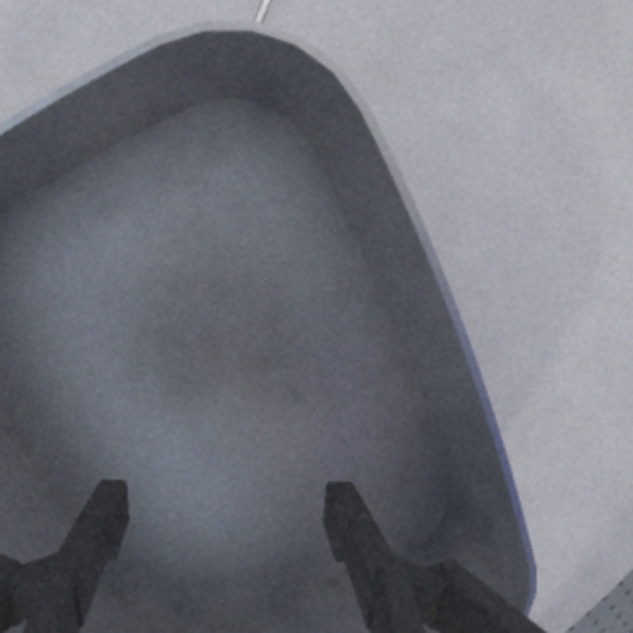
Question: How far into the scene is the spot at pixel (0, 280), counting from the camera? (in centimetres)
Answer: 20.9 cm

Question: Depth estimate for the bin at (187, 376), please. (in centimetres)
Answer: 22.8 cm

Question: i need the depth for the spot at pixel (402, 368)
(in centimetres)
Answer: 24.1 cm

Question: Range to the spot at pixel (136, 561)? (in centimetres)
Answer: 24.0 cm

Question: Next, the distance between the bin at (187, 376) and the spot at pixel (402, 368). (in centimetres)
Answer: 9.2 cm

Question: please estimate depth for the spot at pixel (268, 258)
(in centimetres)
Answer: 22.4 cm

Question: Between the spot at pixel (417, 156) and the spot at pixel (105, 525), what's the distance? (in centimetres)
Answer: 18.5 cm

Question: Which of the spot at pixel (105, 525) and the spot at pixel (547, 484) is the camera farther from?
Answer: the spot at pixel (547, 484)

